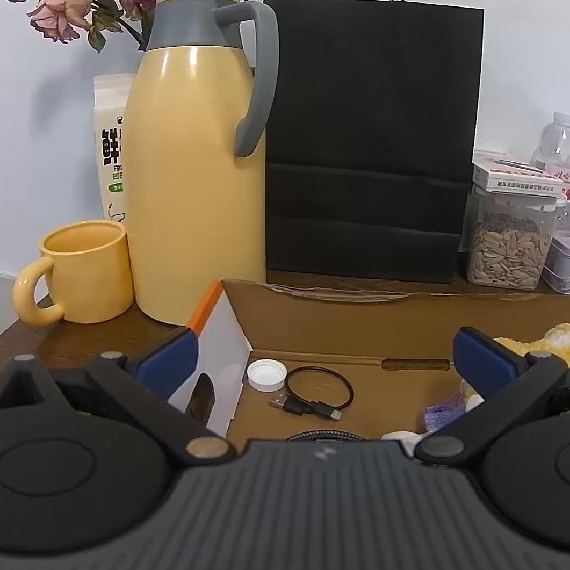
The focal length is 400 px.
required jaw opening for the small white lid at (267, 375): 29 millimeters
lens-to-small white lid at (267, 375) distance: 286 millimeters
